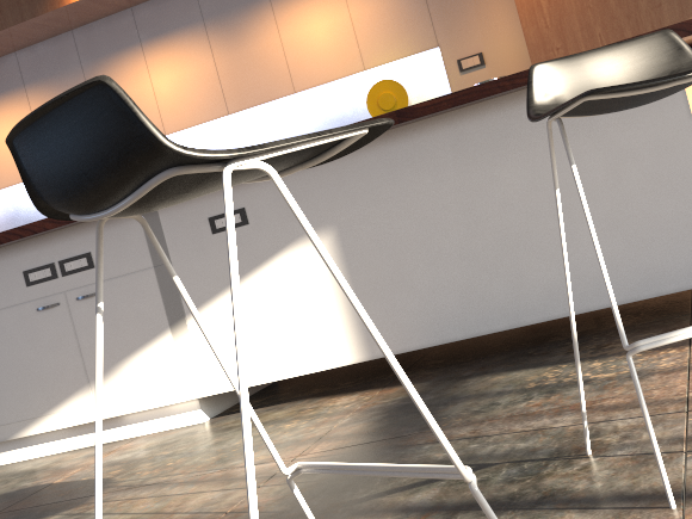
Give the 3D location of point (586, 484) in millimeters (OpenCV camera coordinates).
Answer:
(464, 435, 2064)

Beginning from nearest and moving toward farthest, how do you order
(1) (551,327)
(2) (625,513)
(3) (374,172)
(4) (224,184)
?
(4) (224,184), (2) (625,513), (3) (374,172), (1) (551,327)

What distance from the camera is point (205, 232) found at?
4.11m

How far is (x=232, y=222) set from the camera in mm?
1162

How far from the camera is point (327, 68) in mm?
6660

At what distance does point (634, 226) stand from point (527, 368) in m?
0.61

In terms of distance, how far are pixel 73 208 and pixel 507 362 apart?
2.66 meters

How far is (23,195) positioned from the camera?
7743 mm

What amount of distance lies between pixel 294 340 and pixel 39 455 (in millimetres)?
1336

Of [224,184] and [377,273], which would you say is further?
[377,273]

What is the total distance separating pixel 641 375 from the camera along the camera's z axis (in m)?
2.95

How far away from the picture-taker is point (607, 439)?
2.36 metres

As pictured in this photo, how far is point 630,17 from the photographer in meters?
5.54

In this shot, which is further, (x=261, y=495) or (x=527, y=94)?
(x=261, y=495)

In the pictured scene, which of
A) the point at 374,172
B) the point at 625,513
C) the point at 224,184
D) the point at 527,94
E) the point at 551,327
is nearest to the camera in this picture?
the point at 224,184

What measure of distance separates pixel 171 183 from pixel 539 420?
1738mm

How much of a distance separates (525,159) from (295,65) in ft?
10.8

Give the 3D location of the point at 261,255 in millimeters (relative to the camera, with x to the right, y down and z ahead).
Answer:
(-323, -14, 4049)

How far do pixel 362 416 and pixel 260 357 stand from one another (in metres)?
0.77

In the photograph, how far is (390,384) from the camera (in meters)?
3.96

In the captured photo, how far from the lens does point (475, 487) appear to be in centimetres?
129

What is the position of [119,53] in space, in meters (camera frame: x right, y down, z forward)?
(-1.54, -1.40, 7.10)

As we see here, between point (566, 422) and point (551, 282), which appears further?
point (551, 282)
